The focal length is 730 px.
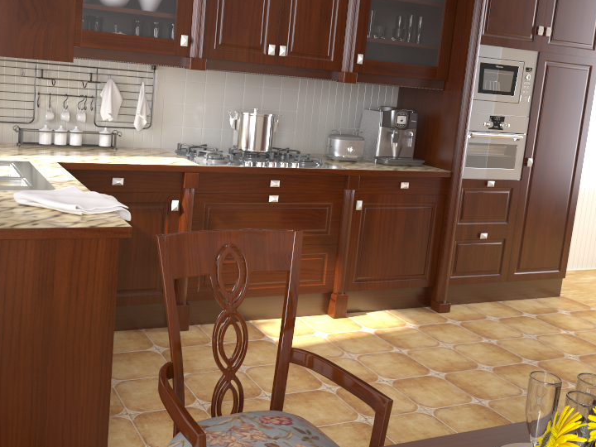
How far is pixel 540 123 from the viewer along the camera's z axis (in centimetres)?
441

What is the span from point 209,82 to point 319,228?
1011 millimetres

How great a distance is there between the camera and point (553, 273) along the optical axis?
474cm

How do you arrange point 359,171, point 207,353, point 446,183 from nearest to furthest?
point 207,353 → point 359,171 → point 446,183

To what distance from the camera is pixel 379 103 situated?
14.9 feet

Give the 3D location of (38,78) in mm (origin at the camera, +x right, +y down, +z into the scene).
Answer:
(-1251, -700, 3459)

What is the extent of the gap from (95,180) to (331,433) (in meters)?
1.49

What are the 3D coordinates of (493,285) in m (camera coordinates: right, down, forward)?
(1.20, 0.38, 4.55)

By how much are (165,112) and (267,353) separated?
55.9 inches

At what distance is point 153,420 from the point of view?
267 centimetres

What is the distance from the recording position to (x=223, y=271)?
143 inches

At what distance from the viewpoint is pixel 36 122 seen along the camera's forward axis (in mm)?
3606

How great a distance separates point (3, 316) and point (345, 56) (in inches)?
94.7

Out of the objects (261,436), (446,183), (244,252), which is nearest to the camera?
(261,436)

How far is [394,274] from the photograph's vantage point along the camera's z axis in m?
4.14

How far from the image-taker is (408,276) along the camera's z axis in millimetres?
4205

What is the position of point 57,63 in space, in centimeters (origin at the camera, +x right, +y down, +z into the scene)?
(-120, -80, 359)

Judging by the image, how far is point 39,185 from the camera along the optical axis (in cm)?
250

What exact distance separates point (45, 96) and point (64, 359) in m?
1.94

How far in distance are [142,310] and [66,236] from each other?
5.19ft

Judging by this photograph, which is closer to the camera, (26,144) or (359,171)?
(26,144)

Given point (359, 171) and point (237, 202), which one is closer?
point (237, 202)

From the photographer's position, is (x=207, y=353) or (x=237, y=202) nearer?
(x=207, y=353)
